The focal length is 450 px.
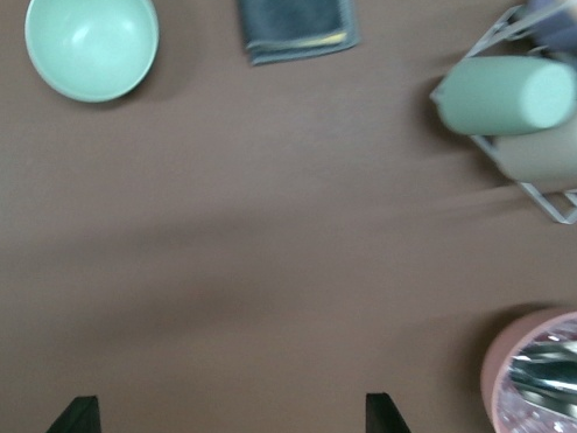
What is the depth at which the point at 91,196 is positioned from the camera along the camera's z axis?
0.528 m

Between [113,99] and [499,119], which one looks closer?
[499,119]

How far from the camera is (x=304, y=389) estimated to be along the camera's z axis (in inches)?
22.26

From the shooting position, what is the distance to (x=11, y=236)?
527mm

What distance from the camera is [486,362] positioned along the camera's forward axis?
0.530 metres

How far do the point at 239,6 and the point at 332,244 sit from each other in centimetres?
29.3

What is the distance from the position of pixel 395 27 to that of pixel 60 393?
0.605 meters

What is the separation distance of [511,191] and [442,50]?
0.184 meters

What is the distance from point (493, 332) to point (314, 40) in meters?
0.413

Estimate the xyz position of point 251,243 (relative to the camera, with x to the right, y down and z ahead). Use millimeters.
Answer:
(-45, 33, 543)

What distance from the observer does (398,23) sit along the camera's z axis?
1.723 ft

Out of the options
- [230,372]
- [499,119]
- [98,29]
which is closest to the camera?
[499,119]

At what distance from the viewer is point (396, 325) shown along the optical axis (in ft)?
1.845

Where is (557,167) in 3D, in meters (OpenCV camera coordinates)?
(0.247, -0.045, 0.428)

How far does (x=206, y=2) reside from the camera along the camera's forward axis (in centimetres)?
51.3

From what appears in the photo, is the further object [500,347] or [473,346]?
[473,346]

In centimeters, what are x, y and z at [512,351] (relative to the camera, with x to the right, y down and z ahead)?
(23.5, 14.3, 47.9)

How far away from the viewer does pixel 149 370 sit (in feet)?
1.814

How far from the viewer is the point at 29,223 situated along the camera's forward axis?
52.7cm

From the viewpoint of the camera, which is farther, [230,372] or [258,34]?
[230,372]

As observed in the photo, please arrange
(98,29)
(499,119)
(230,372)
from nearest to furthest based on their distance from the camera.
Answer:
(499,119) → (98,29) → (230,372)

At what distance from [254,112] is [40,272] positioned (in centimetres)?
32.6

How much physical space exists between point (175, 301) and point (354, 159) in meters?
0.277
